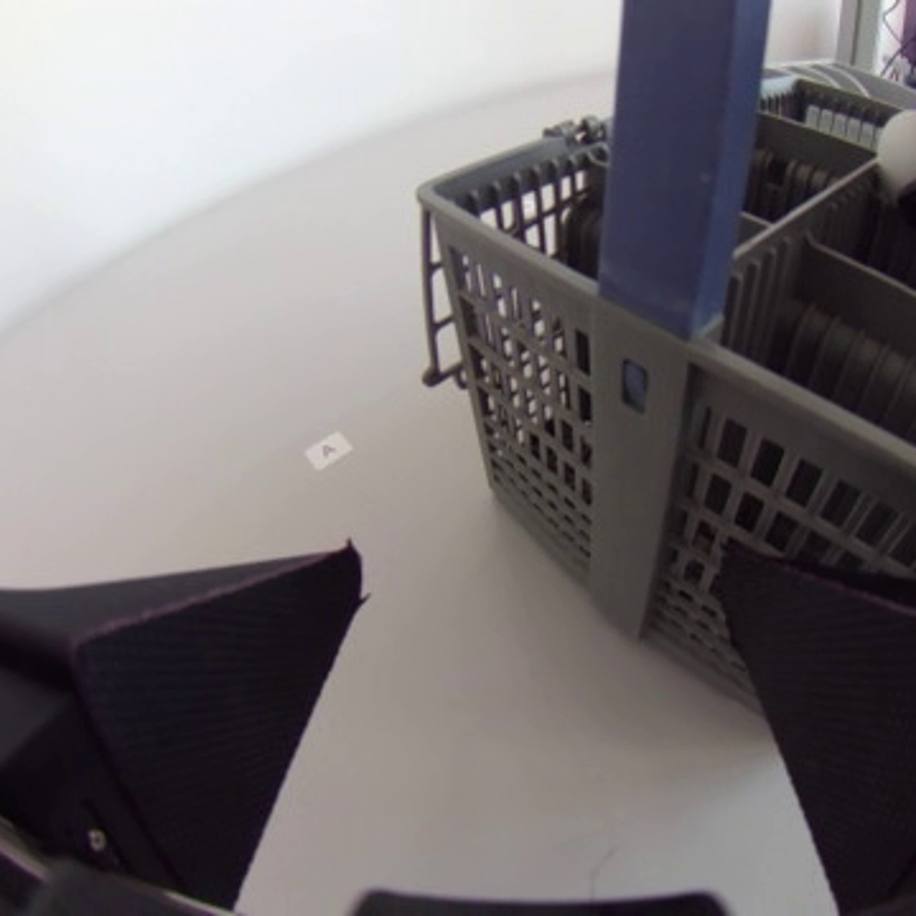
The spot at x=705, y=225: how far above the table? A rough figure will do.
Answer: 138 millimetres.
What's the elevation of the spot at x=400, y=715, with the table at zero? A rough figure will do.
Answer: 0 millimetres.
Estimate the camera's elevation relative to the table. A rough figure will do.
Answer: 170 millimetres.
